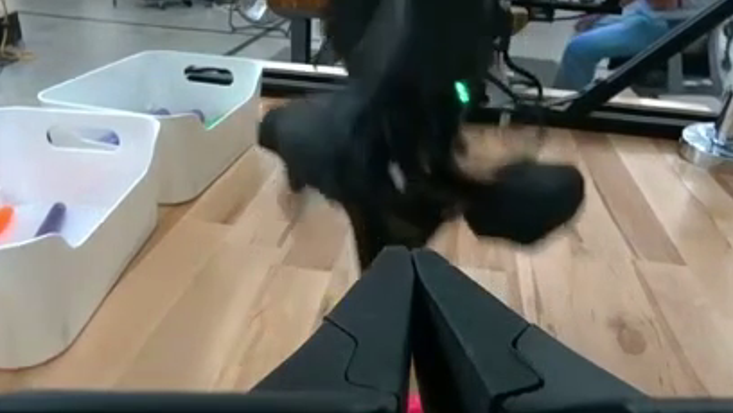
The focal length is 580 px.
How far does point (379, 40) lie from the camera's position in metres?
0.214

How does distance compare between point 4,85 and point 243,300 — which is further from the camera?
point 4,85

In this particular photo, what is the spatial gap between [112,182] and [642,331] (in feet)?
1.291

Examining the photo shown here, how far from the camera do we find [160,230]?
0.449 meters

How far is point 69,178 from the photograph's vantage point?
45.2 centimetres

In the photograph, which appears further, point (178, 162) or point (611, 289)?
point (178, 162)

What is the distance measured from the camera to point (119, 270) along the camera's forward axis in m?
0.390

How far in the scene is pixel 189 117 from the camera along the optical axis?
0.453m

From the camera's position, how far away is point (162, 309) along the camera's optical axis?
36.7cm

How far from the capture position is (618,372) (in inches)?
13.39

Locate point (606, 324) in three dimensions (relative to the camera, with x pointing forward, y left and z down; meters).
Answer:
(0.379, -0.155, 0.076)

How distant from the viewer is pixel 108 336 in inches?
13.49

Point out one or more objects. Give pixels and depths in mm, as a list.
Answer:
- table (615, 218): 512 mm

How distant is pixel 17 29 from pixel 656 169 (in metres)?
4.213

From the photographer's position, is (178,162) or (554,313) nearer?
(554,313)

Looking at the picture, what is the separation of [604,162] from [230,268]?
424 millimetres

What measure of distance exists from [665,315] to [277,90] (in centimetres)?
53.7

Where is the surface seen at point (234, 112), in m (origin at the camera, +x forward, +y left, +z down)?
(0.539, 0.123, -0.088)
